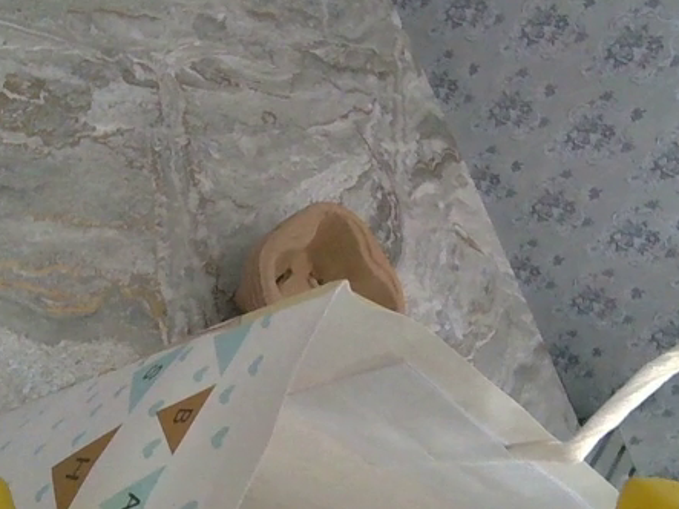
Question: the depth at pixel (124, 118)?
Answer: about 37.4 cm

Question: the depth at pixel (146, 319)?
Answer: about 34.7 cm

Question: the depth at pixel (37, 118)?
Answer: about 33.5 cm

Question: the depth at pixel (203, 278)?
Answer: about 38.2 cm

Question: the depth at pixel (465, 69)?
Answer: about 68.3 cm

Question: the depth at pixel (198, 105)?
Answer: about 41.7 cm

